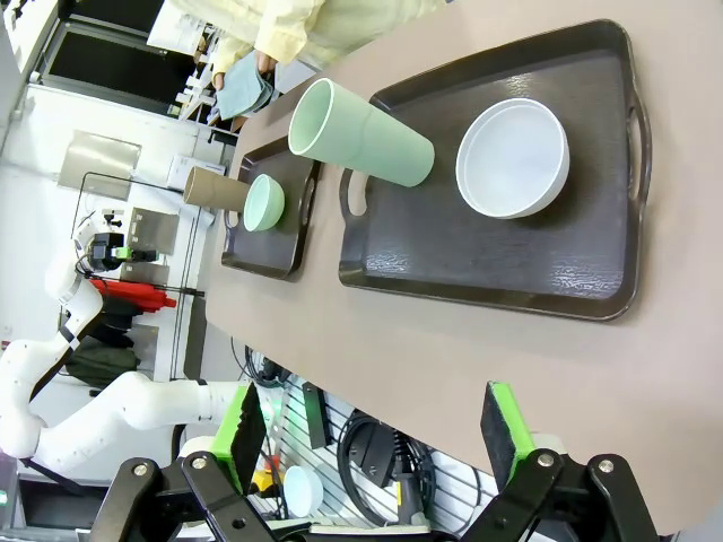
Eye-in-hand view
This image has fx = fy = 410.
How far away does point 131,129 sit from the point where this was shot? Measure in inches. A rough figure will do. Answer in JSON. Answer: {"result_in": 129}
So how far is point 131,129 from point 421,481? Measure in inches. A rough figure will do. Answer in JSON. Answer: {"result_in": 154}
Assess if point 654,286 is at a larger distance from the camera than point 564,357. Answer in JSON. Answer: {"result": false}
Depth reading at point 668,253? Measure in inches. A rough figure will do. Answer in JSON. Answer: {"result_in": 10}
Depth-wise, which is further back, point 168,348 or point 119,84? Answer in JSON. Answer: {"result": "point 168,348"}
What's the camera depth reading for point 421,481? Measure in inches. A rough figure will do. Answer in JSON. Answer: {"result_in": 23}
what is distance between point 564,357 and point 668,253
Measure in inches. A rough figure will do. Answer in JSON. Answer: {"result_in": 5}
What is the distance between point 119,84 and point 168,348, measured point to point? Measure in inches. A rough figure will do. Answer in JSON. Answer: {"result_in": 107}
